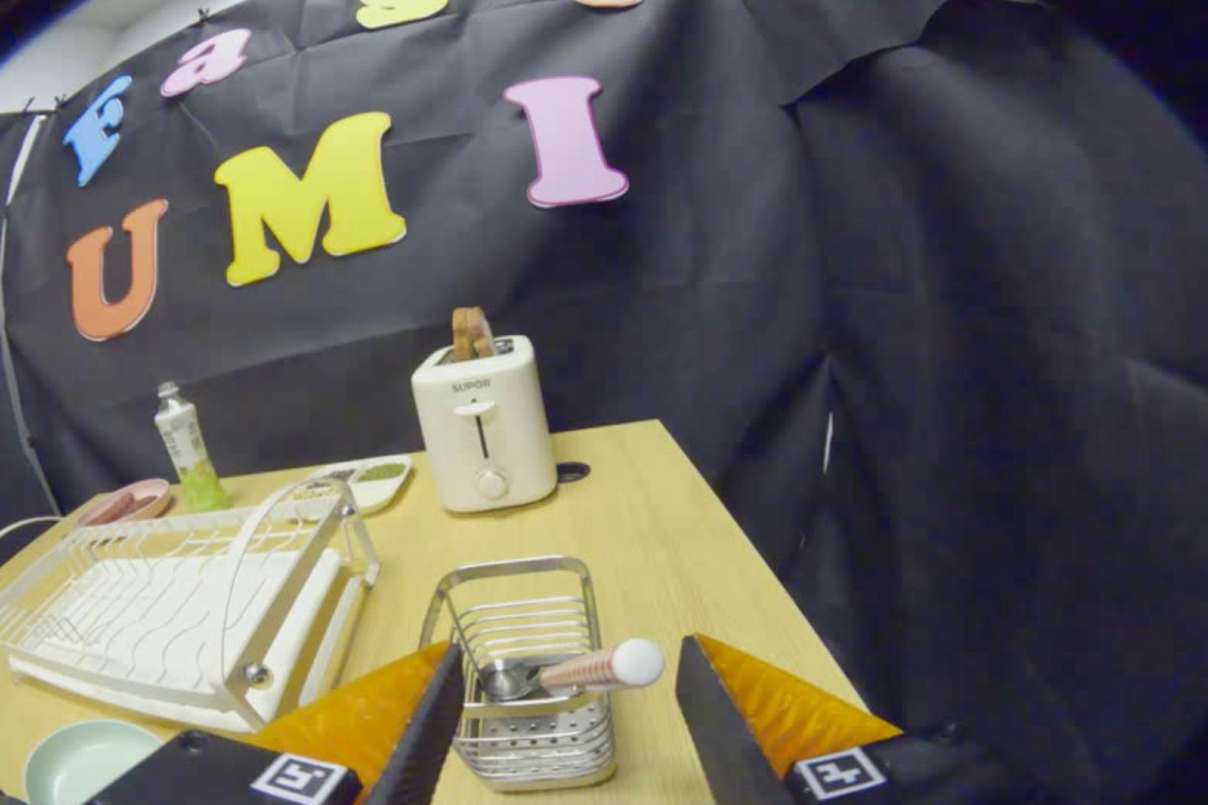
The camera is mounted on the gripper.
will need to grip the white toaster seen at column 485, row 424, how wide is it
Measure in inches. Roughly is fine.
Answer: 5 inches
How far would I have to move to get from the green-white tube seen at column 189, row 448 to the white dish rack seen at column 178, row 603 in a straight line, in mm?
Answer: 298 millimetres
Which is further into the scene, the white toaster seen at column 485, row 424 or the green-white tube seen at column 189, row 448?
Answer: the green-white tube
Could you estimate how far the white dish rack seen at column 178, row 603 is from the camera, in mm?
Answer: 328 millimetres
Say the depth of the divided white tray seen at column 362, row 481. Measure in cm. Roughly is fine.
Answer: 61 centimetres
